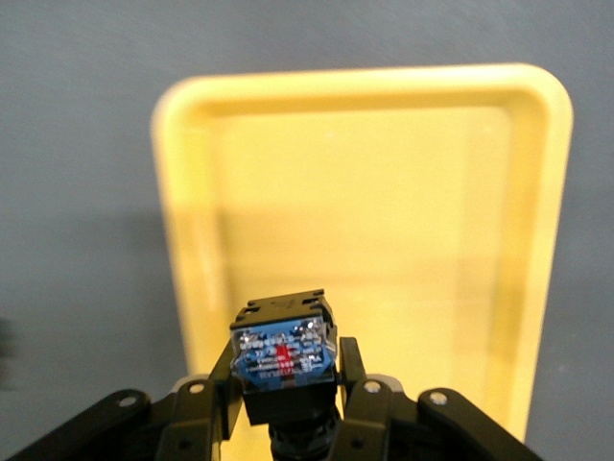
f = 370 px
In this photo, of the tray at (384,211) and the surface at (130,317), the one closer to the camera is the tray at (384,211).
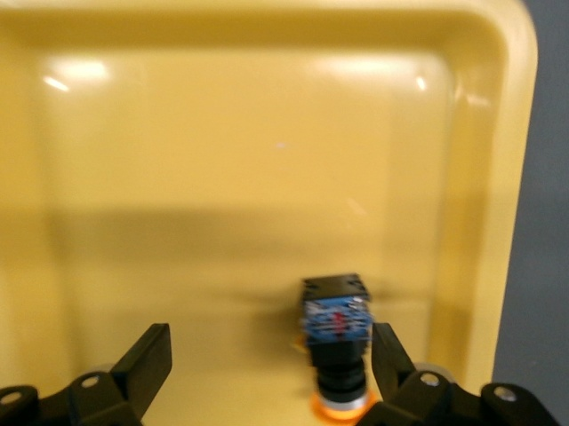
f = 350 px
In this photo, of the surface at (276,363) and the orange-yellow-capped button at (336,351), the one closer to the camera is the orange-yellow-capped button at (336,351).
